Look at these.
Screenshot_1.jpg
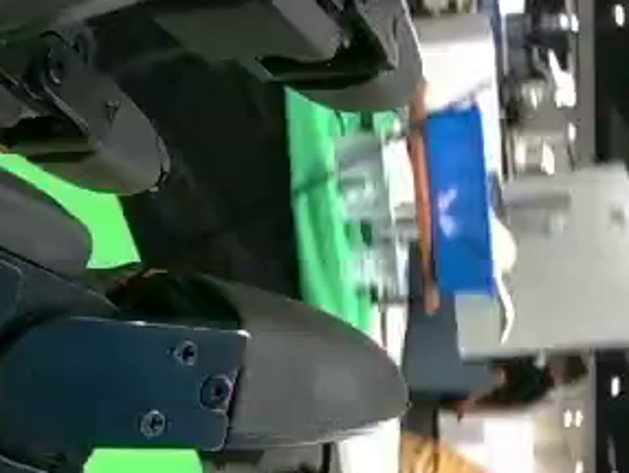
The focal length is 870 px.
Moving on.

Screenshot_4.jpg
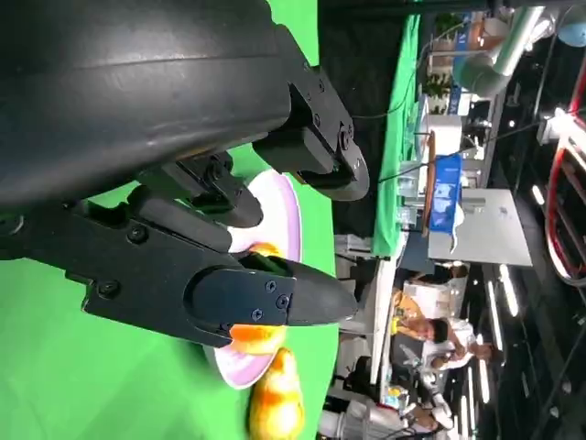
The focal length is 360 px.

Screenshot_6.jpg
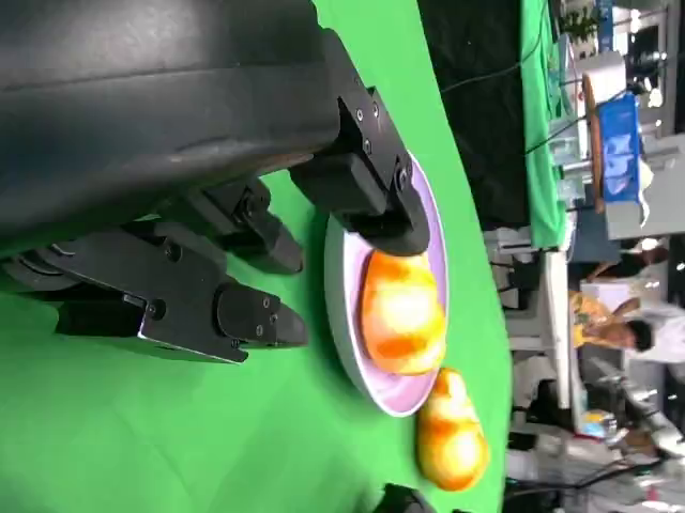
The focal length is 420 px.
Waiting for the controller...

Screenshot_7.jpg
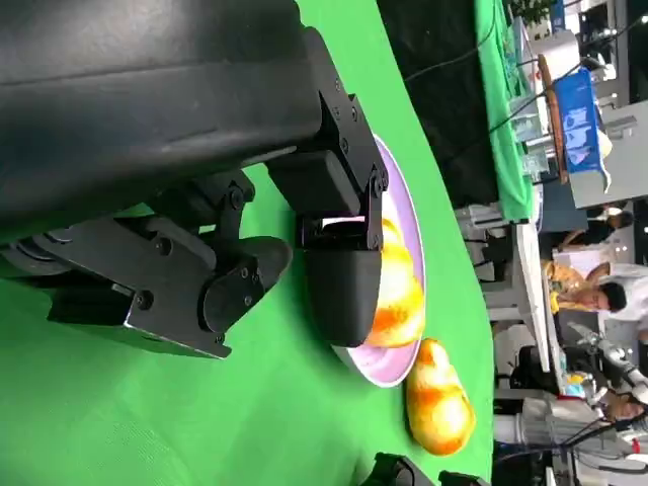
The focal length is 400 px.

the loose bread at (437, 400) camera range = 34.7 cm
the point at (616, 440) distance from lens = 210.5 cm
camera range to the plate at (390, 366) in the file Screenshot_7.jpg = 31.7 cm
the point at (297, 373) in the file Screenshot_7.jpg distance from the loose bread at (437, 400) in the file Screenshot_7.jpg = 17.2 cm
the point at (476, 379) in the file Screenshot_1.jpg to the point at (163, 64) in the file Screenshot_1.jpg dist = 124.7 cm
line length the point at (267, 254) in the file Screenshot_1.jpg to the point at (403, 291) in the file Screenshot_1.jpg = 24.1 cm
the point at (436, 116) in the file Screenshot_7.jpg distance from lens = 90.7 cm
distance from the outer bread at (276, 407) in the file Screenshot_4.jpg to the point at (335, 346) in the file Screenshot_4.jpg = 45.7 cm
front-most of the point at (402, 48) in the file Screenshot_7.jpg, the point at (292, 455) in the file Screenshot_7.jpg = the point at (292, 455) in the file Screenshot_7.jpg
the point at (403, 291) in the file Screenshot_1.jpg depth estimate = 117.2 cm
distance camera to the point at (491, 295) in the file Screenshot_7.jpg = 131.3 cm
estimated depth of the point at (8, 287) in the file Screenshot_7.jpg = 11.9 cm
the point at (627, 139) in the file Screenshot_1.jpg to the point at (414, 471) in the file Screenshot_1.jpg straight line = 405.6 cm
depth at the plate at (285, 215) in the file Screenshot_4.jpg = 40.1 cm
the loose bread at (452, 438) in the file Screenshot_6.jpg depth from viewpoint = 34.6 cm
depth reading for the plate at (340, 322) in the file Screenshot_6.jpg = 23.1 cm
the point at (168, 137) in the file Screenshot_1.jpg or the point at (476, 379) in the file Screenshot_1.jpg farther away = the point at (476, 379) in the file Screenshot_1.jpg
